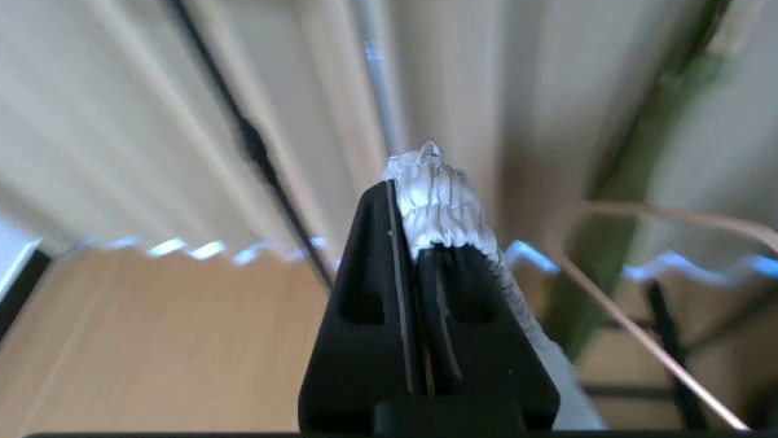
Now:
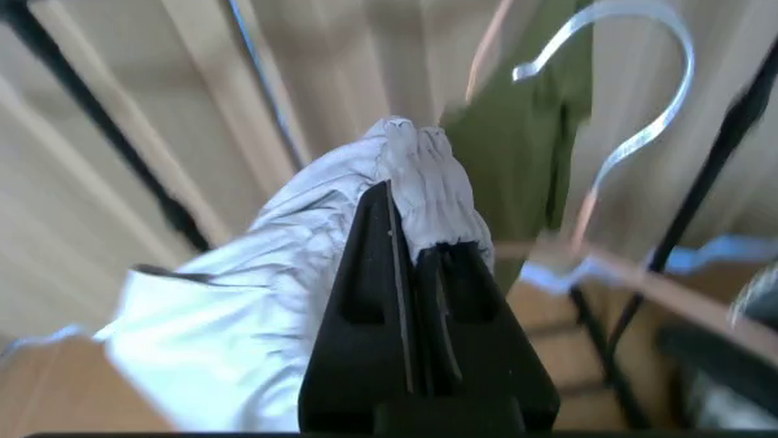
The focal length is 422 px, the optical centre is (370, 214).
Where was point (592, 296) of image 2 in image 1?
[671, 297]
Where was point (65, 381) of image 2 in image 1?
[124, 287]
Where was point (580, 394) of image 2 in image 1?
[638, 399]
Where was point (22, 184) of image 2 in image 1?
[100, 90]
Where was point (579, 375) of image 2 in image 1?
[641, 378]
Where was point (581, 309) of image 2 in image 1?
[657, 309]
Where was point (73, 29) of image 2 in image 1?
out of view
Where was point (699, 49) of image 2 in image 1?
out of view
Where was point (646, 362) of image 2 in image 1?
[723, 381]
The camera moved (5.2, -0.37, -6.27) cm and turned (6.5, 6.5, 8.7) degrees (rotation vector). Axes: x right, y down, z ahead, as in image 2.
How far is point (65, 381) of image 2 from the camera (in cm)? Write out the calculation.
Same point in image 1: (124, 287)
Lens distortion: small
Without the rotation = (124, 287) rotated by (-6.5, -6.5, -8.7) degrees = (65, 390)
Parallax in y = 390 - 381 = 9 px, too small to triangulate
Depth by eye ≈ 137.9 cm
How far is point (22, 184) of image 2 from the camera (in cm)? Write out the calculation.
Same point in image 1: (100, 90)
Lens distortion: small
Without the rotation = (100, 90) rotated by (-6.5, -6.5, -8.7) degrees = (21, 180)
Parallax in y = 180 - 184 = -4 px, too small to triangulate
Depth by eye ≈ 78.1 cm
